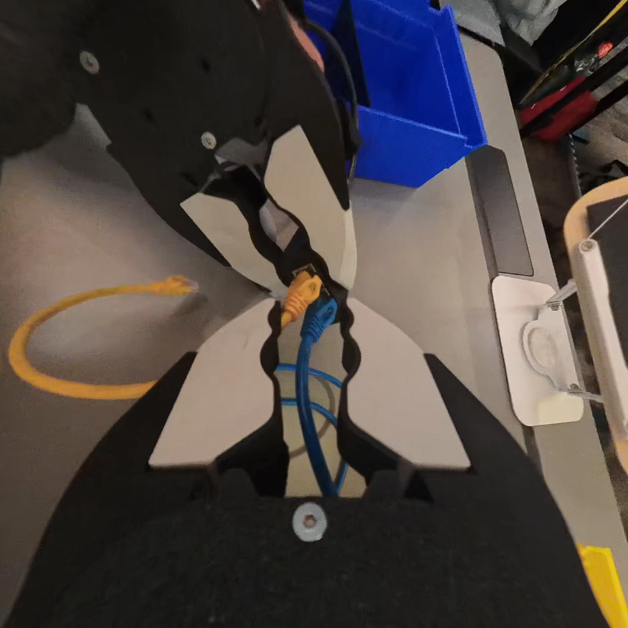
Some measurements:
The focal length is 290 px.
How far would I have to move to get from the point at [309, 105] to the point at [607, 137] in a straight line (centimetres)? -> 390.7 cm
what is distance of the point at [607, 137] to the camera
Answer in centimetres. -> 261.2 cm
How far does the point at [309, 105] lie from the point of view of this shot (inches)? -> 4.3 in
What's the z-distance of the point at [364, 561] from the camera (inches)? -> 1.7 in
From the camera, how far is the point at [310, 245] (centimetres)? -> 15.1 cm
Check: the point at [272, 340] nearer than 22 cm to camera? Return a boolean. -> True
